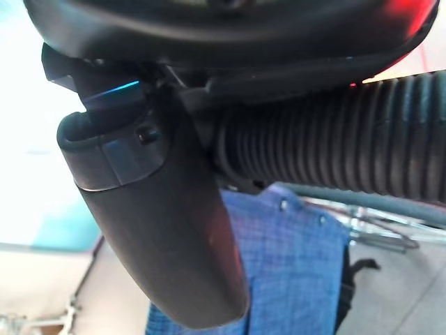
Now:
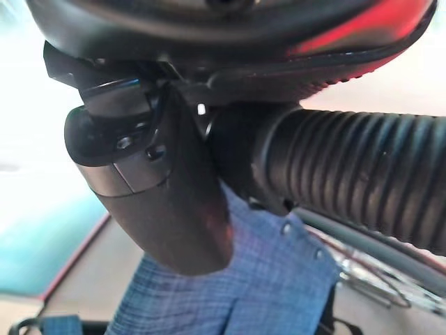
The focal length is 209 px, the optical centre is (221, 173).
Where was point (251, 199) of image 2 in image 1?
on the gripper
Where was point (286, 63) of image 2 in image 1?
on the gripper
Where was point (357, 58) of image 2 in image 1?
on the gripper
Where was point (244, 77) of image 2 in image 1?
on the gripper
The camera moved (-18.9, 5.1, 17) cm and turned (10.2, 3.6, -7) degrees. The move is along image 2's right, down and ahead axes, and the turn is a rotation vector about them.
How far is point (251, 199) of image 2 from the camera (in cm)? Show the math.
Same point in image 1: it moves with the camera, so can't triangulate
Depth by eye ≈ 8.3 cm
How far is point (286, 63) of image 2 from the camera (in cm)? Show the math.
Same point in image 1: it moves with the camera, so can't triangulate
Depth by eye ≈ 5.2 cm
